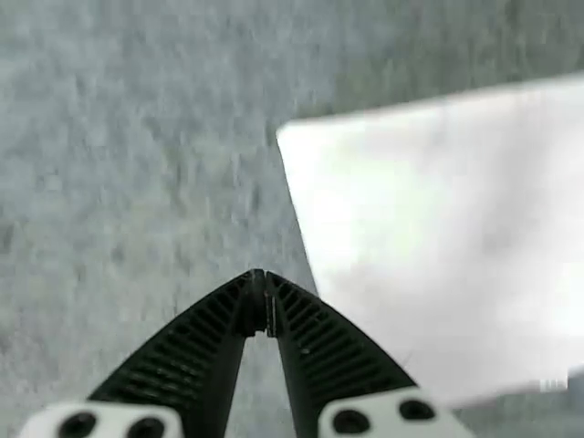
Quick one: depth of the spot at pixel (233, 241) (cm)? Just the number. 19.0
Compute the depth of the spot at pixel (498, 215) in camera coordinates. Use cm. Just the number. 18.4
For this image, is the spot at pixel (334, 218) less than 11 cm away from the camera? no
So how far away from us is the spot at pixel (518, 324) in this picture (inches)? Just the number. 8.1
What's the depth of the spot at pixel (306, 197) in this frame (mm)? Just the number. 182
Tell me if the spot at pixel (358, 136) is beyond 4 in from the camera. yes
